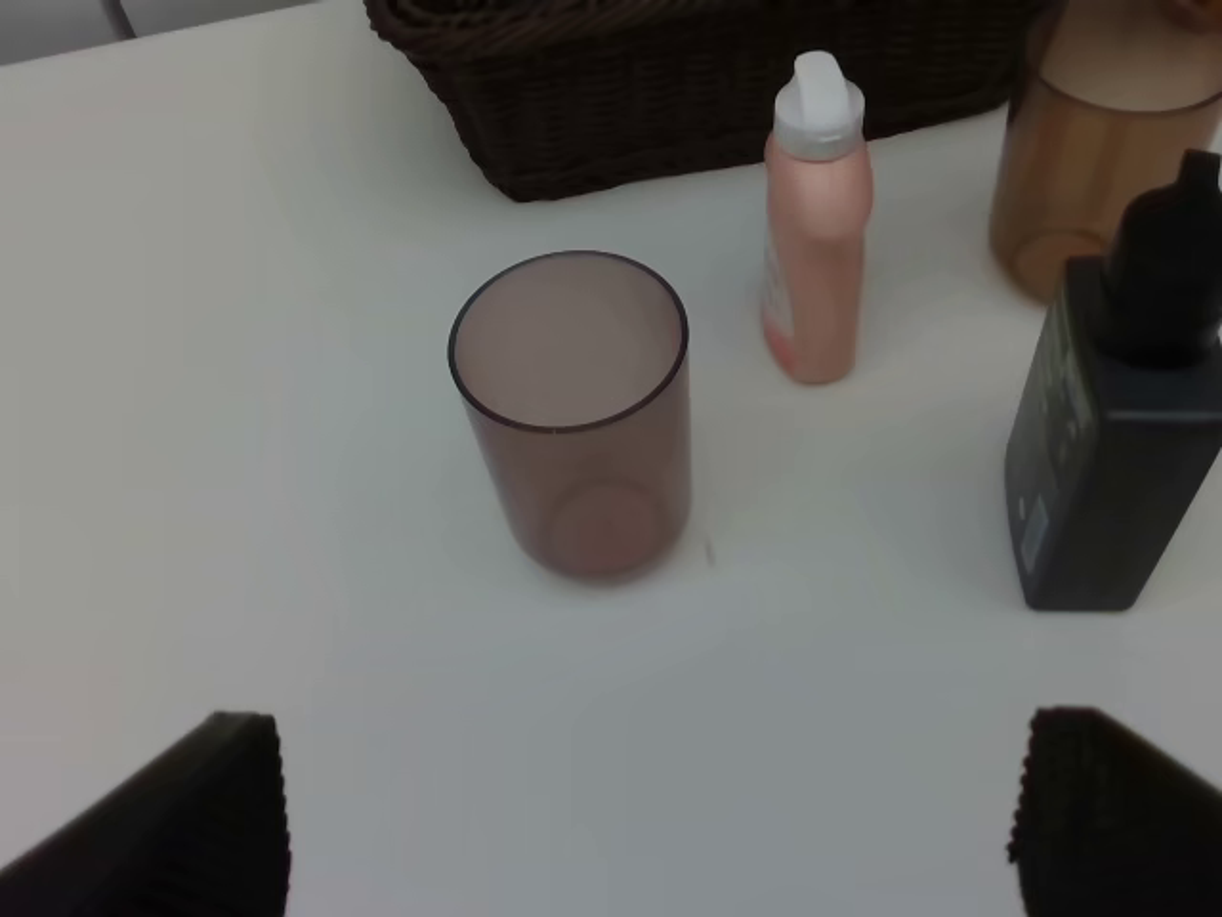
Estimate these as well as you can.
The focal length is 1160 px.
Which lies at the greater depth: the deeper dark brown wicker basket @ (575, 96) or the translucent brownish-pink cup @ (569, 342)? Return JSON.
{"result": "deeper dark brown wicker basket"}
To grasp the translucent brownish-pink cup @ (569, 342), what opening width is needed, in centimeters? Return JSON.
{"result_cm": 6.7}
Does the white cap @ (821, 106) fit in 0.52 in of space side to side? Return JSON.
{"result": false}
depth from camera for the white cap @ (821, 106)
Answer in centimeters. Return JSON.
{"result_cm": 36.4}
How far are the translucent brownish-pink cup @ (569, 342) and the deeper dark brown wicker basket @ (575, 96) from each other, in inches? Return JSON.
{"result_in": 5.4}
